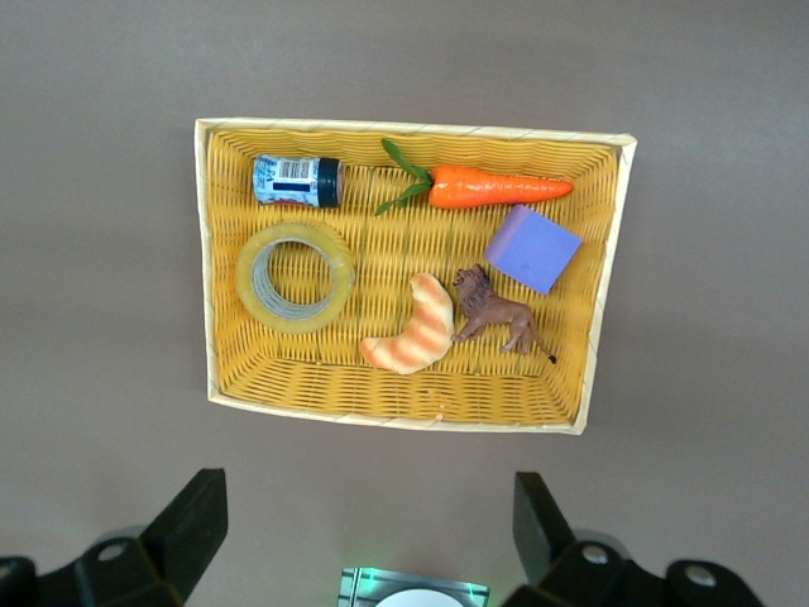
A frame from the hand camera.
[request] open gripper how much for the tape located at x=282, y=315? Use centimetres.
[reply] 11.2
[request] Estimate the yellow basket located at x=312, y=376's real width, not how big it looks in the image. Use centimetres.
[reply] 38.2
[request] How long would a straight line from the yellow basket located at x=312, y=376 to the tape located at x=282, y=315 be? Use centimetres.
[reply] 8.3
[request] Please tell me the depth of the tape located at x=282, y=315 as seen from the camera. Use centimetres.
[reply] 49.3
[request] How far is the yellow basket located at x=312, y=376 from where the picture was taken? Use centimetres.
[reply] 53.7
